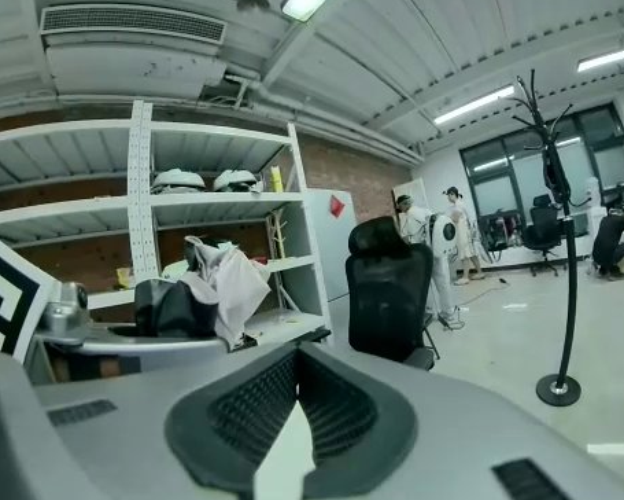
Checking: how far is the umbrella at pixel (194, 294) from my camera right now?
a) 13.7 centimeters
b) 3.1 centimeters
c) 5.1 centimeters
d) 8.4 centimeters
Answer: a
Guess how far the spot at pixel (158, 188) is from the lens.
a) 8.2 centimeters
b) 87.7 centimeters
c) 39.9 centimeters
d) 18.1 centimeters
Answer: b
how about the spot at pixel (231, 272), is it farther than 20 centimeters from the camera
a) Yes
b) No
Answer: b
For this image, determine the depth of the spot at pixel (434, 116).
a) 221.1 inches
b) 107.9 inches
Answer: b
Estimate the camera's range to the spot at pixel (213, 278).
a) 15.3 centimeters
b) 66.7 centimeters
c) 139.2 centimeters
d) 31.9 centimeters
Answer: a
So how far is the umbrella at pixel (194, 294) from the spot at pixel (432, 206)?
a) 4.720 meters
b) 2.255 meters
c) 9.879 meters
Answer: a
